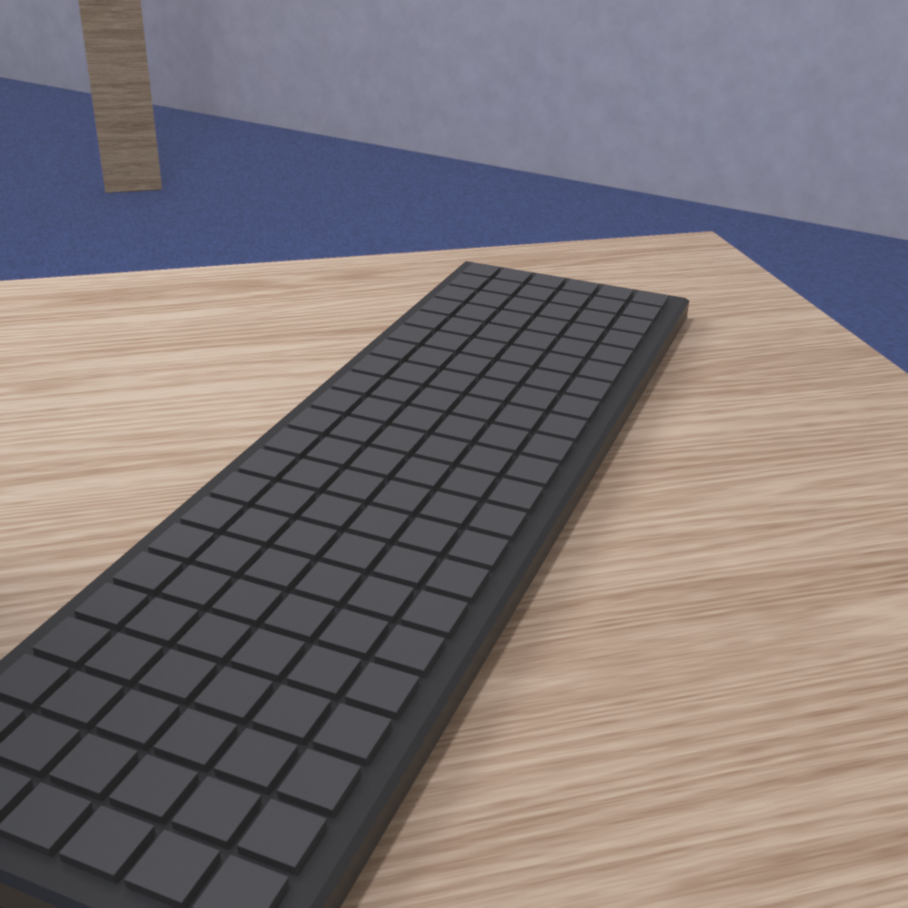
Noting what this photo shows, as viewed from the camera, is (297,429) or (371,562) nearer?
(371,562)

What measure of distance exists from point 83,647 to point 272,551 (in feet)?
0.233

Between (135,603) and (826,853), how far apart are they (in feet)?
0.706

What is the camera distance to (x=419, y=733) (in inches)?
12.07

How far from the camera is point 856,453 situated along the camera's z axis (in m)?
0.474

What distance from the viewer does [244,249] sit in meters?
2.724

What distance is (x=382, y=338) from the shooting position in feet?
1.746

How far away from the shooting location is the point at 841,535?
0.420m

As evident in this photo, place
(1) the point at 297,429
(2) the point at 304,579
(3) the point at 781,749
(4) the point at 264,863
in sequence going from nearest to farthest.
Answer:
1. (4) the point at 264,863
2. (3) the point at 781,749
3. (2) the point at 304,579
4. (1) the point at 297,429

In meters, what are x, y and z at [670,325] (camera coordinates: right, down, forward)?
(0.109, -0.065, 0.555)

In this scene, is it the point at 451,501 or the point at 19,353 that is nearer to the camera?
the point at 451,501

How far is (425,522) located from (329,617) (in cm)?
5.9

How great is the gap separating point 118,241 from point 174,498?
2489 millimetres

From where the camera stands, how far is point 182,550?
0.373 m

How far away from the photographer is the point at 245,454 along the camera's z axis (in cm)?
43.5

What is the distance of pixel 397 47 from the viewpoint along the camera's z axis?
11.149 feet

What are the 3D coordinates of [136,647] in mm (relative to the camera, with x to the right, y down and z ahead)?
(-95, 58, 330)
